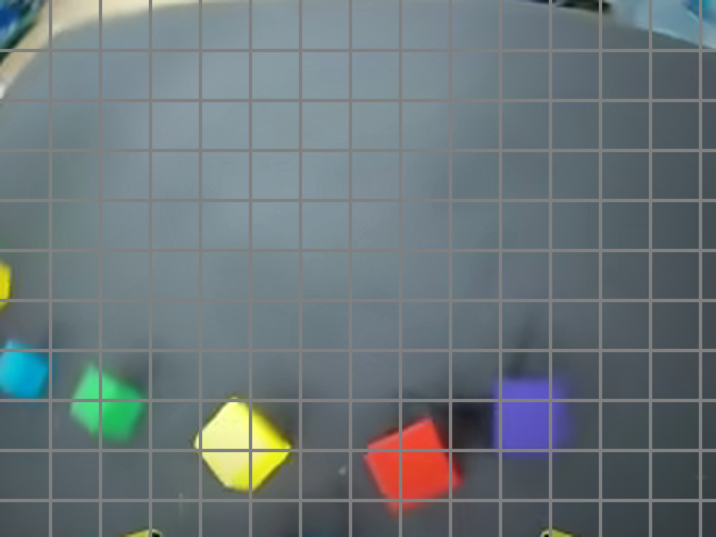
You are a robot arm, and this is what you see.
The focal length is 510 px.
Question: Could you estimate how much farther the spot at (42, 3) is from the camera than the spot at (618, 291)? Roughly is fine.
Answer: 109 inches

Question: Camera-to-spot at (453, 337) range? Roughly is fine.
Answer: 10 inches

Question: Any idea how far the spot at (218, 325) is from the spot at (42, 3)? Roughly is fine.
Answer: 165 inches

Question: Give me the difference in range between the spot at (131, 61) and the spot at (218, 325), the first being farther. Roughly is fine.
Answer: 8 inches

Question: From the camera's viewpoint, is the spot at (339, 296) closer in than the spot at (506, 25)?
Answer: Yes

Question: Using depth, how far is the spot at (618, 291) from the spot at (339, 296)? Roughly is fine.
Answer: 6 inches

